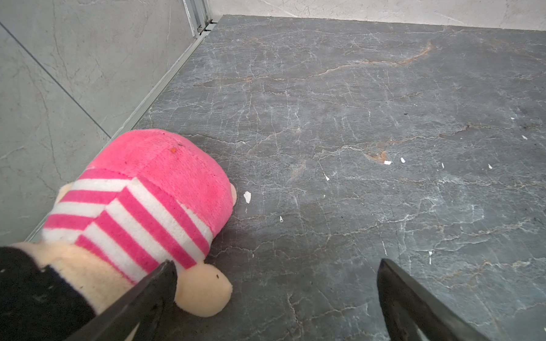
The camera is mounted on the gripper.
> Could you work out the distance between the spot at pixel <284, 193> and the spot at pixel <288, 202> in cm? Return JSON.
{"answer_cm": 0.9}
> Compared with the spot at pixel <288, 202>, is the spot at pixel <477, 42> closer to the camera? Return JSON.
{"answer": false}
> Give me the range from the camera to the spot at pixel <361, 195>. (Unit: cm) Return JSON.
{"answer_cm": 17.0}
